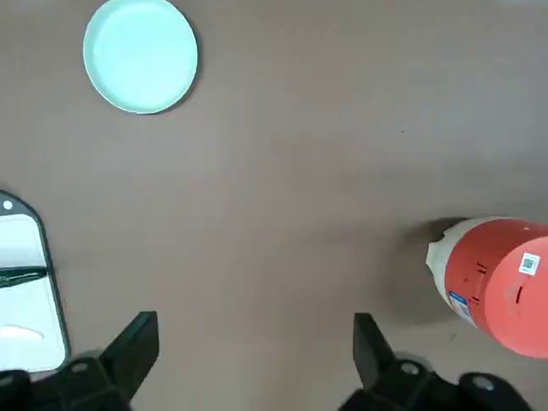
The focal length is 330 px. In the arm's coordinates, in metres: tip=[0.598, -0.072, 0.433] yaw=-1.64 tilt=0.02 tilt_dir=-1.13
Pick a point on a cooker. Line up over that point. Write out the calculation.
Cooker: pixel (497, 282)
Going straight down, the gripper lands at: (271, 209)
Offset right in the picture ≈ 0.289 m
Offset up in the picture ≈ -0.074 m
Picture right, in the arm's axes = (cos(yaw), sin(yaw)) = (cos(-1.64), sin(-1.64)) = (-0.069, -0.998)
Picture up, in the arm's axes = (-sin(yaw), cos(yaw)) = (0.998, -0.069)
Move = offset right × picture right + offset up × picture up = 0.289 × (-0.069, -0.998) + (-0.074) × (0.998, -0.069) = (-0.094, -0.283) m
New position = tip + move = (0.598, -0.072) + (-0.094, -0.283) = (0.504, -0.355) m
Length of the move = √((-0.094)² + (-0.283)²) = 0.298 m
Already lined up (within 0.02 m)? 0.298 ≥ 0.02, so no
